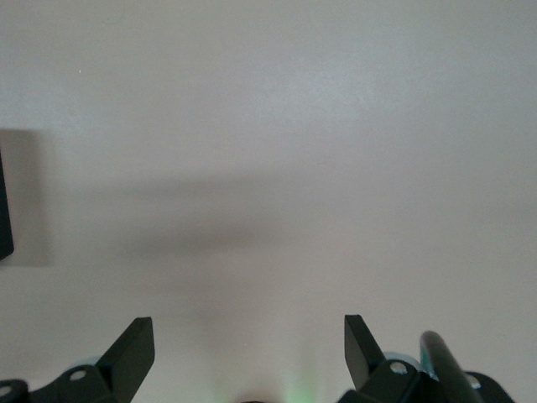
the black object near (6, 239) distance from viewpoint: 583mm
